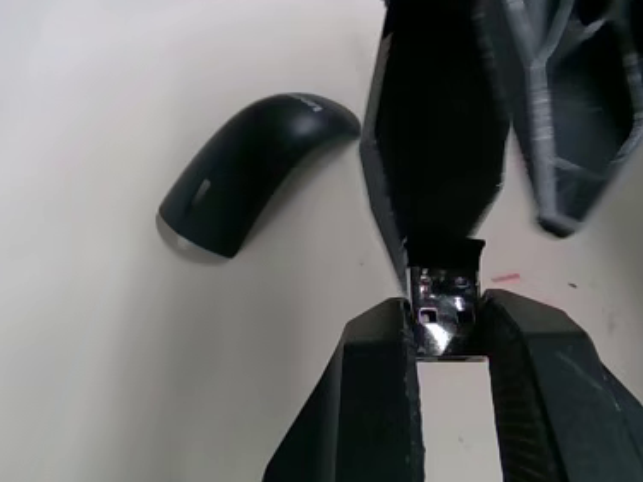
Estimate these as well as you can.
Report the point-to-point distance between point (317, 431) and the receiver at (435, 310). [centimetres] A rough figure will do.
Approximately 4 centimetres.
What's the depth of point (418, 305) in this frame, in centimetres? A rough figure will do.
Depth: 10 centimetres.
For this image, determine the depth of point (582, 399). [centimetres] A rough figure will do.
The camera is 7 centimetres from point (582, 399).
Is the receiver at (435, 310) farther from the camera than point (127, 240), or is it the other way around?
Looks like point (127, 240).
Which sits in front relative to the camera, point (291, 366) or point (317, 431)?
Point (317, 431).
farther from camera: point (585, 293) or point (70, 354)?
I'd go with point (70, 354).
